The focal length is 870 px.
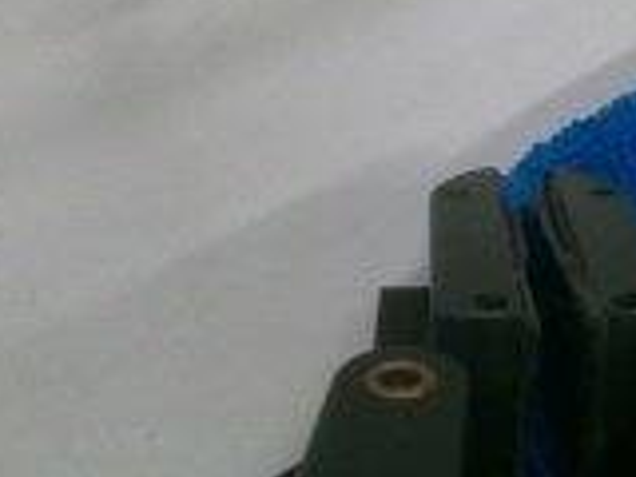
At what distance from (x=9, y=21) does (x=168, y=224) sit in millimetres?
39

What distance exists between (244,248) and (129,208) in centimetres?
1.6

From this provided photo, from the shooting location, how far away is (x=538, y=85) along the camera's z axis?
12.8 cm

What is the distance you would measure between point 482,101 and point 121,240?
2.16 inches

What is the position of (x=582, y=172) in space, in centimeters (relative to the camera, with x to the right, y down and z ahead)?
(2.8, -0.7, 9.0)

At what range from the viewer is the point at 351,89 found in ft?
0.414

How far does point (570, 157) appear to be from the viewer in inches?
3.83

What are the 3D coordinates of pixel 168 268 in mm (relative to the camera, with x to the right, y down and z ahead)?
(-19, 4, 115)

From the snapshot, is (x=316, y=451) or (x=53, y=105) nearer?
(x=316, y=451)

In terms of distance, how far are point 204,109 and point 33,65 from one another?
24mm

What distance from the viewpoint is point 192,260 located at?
116 millimetres

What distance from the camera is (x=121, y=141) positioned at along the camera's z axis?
0.122 meters

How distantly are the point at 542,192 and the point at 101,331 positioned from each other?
57mm

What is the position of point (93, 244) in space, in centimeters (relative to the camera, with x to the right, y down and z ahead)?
(-2.8, 0.1, 11.6)

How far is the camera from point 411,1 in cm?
13.3

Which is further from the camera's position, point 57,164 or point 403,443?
point 57,164

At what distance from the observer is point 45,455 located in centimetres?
10.6

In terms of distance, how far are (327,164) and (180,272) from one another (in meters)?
0.025

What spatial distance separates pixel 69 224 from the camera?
0.117 meters

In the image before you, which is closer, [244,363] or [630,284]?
[630,284]

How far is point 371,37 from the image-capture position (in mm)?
130
